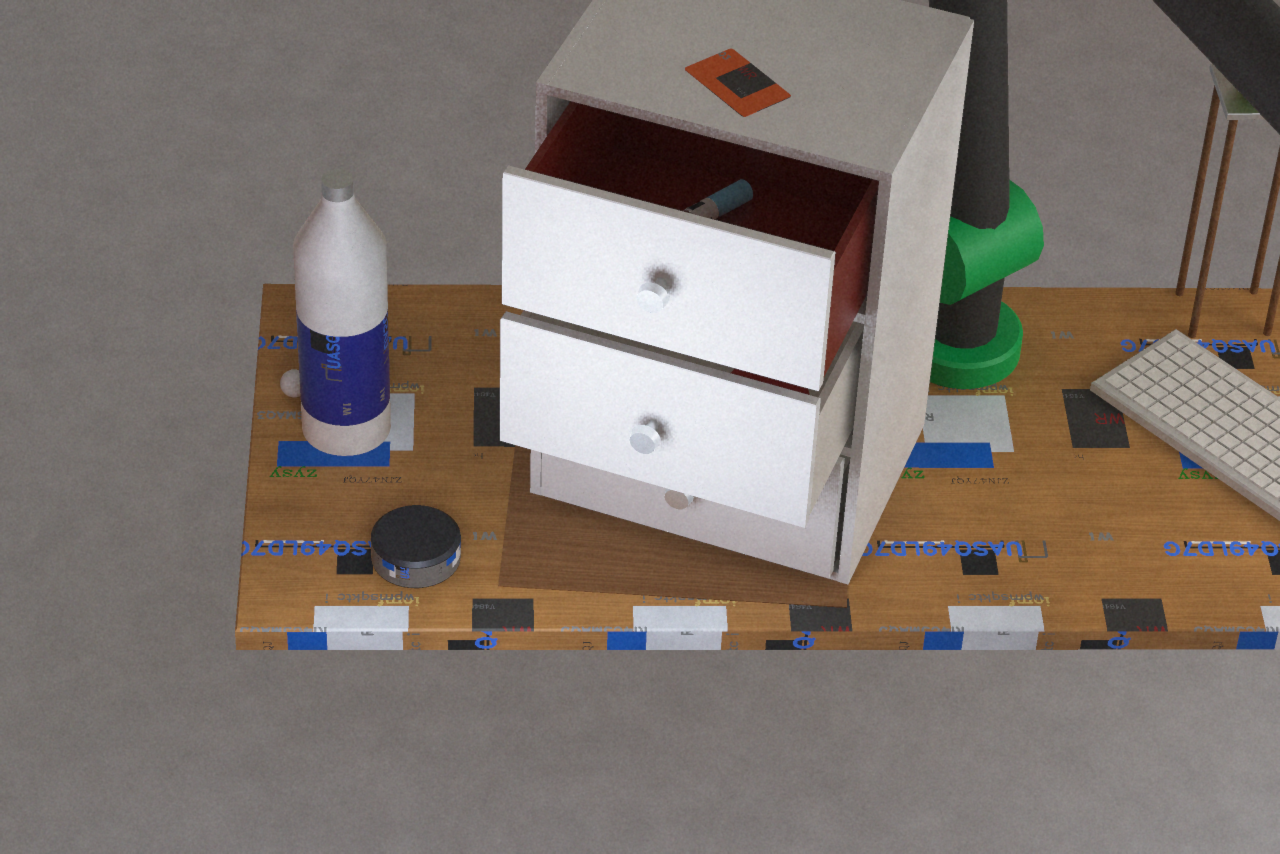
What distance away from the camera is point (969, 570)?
314.5cm

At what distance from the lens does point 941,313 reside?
331.3cm

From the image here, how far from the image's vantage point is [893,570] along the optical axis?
3.14 meters

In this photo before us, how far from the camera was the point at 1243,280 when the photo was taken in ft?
15.27

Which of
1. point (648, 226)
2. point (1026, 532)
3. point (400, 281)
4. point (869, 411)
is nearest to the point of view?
point (648, 226)

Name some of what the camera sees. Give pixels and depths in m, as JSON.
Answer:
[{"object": "can", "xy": [415, 546], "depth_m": 3.094}, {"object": "ball", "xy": [291, 383], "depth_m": 3.276}]

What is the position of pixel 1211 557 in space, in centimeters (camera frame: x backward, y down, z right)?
(-316.9, 12.6, 55.1)

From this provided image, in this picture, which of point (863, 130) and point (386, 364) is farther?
point (386, 364)

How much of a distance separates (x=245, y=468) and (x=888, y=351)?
1.51 m

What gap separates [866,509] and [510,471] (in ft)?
1.19

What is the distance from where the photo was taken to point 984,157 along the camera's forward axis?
3.19m

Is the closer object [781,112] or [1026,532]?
[781,112]

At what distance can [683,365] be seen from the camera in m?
2.86

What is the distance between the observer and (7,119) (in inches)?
190.31

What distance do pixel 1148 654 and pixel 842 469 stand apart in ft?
3.92

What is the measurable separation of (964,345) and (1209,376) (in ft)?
0.83

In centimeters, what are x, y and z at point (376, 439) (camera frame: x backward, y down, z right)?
(-323.8, 1.2, -25.9)

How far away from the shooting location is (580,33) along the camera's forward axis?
115.14 inches
